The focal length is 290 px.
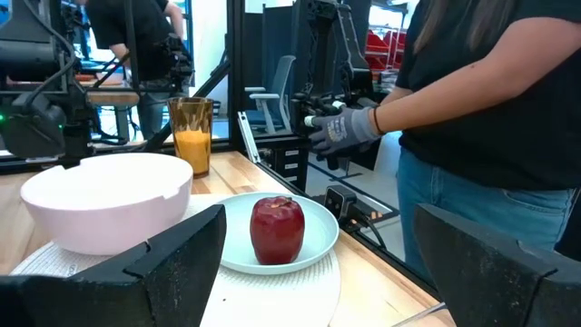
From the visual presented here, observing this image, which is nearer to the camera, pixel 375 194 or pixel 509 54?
pixel 509 54

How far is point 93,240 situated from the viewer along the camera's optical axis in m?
0.317

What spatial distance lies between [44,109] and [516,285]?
1.660ft

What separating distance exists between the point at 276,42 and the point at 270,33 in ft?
0.402

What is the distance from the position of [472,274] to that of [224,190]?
536mm

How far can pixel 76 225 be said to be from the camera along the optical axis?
0.302 metres

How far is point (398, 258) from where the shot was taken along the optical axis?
0.399 meters

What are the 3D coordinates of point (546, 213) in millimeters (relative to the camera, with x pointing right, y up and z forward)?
(448, -82, 513)

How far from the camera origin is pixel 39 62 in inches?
15.83

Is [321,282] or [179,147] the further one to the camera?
[179,147]

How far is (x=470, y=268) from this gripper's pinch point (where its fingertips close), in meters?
0.050

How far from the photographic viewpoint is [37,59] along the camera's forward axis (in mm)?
401

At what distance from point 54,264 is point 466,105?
0.601 meters

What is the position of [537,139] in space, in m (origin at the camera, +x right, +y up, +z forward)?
(0.404, 0.045, 0.480)

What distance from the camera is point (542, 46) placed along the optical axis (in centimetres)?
40.6

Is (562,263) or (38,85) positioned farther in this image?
(38,85)

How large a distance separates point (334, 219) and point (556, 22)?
40.5 cm

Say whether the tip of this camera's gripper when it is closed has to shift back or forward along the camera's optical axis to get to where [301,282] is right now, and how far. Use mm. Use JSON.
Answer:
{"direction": "forward", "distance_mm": 232}

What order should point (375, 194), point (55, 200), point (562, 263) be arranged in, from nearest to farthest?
point (562, 263)
point (55, 200)
point (375, 194)

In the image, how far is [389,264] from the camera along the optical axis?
388 mm

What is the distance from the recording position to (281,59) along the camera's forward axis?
135.90 inches

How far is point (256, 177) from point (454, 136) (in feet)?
1.352

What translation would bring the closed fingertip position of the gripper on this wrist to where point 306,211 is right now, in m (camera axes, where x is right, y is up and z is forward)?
(0.011, -0.052, 0.364)

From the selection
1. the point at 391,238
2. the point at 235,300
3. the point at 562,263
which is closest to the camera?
the point at 562,263

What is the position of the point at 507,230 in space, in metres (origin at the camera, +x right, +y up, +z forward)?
(0.404, -0.119, 0.547)

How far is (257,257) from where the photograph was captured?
360 millimetres

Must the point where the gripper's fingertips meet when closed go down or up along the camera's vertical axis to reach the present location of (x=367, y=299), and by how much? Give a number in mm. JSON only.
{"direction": "down", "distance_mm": 129}
